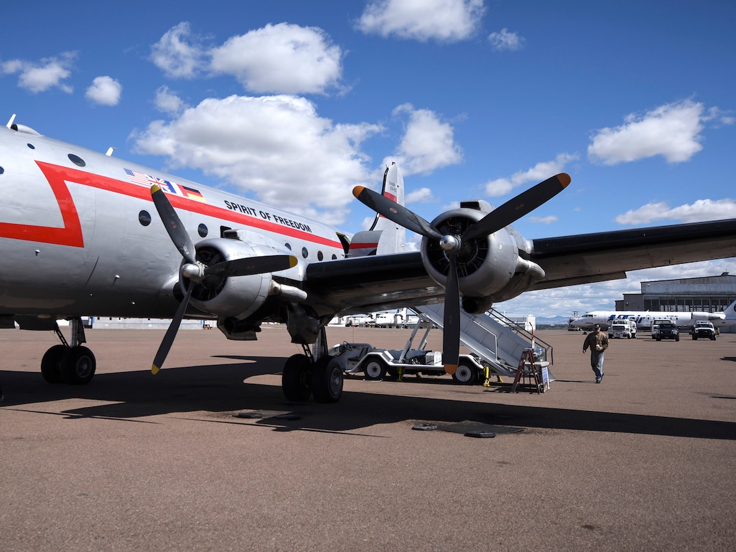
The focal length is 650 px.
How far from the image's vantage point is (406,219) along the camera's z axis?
10775 millimetres

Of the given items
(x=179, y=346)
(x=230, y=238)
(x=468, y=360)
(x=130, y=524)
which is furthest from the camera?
(x=179, y=346)

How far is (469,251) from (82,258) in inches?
246

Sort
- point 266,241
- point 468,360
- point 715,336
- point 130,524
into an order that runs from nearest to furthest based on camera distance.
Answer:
point 130,524 → point 266,241 → point 468,360 → point 715,336

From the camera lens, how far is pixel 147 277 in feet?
38.2

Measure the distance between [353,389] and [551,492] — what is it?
1023 centimetres

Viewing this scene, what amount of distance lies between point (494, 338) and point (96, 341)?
2985 cm

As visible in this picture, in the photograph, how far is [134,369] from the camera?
821 inches

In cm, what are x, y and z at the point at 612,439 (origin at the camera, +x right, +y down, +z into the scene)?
(340, 229, 986)

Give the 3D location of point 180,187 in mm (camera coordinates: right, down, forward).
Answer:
(-3838, -1800, 12733)

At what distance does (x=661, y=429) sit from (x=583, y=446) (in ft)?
7.76

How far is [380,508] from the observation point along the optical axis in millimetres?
5842

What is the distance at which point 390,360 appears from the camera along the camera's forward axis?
19689mm

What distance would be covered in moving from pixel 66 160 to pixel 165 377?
9484 mm

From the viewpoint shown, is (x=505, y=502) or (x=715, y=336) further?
(x=715, y=336)

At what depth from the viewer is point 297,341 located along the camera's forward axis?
42.2 feet

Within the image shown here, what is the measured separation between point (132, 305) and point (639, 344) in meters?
46.5

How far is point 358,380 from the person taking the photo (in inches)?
767

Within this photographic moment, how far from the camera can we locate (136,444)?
8.26 metres

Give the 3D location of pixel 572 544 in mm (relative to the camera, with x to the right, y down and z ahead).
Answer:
(1471, 1972, 5139)

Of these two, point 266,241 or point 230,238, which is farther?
point 266,241

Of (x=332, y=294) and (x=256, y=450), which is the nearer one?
(x=256, y=450)

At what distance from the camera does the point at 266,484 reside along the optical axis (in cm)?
653
